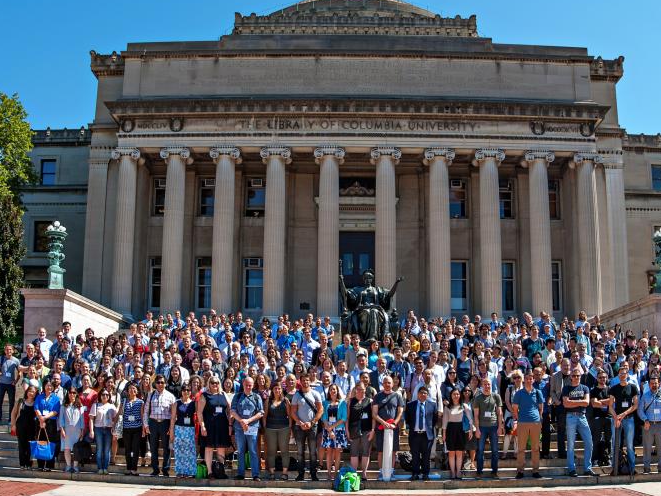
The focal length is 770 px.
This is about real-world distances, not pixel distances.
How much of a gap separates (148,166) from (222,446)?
26.1 metres

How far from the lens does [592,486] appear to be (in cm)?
1336

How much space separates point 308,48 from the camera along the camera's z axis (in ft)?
123

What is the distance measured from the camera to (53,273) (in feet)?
91.0

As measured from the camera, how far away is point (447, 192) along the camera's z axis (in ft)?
115

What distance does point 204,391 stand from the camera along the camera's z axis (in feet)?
46.6

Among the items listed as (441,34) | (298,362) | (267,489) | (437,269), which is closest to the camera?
(267,489)

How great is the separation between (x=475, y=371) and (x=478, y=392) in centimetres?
181

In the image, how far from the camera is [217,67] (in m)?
37.7

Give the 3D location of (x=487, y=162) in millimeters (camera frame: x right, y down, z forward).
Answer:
(7234, -3941, 35166)

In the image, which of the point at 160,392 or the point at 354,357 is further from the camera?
the point at 354,357

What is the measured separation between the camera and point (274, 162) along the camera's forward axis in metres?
35.2

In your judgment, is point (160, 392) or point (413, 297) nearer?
point (160, 392)

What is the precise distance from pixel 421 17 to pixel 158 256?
20124mm

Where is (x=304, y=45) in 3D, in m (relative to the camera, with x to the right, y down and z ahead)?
(-1.27, -9.97, 37.92)

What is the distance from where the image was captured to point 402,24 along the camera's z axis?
139ft

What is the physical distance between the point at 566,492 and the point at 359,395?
12.7 ft

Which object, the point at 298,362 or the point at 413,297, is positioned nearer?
the point at 298,362

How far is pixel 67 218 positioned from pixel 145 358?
32.9 m

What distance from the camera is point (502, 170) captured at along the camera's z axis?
37.7 metres

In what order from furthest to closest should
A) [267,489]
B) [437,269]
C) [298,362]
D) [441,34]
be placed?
1. [441,34]
2. [437,269]
3. [298,362]
4. [267,489]

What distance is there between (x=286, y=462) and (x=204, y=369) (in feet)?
8.05

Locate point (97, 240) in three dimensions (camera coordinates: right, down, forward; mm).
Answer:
(-11121, -364, 37316)
